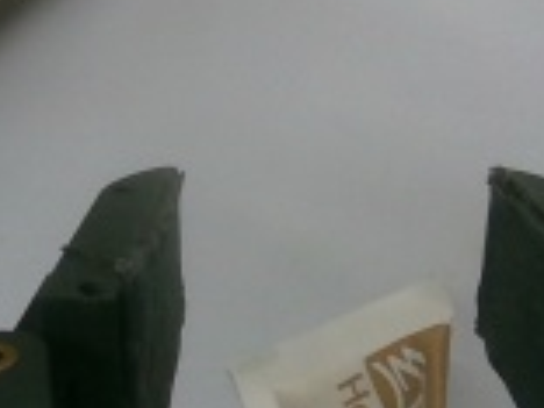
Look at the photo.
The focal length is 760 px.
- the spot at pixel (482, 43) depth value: 9.0 in.
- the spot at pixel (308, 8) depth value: 9.3 in.
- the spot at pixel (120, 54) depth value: 8.8 in.
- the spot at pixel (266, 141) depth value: 8.1 in.
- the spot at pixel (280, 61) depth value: 8.8 in.
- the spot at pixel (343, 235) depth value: 7.4 in.
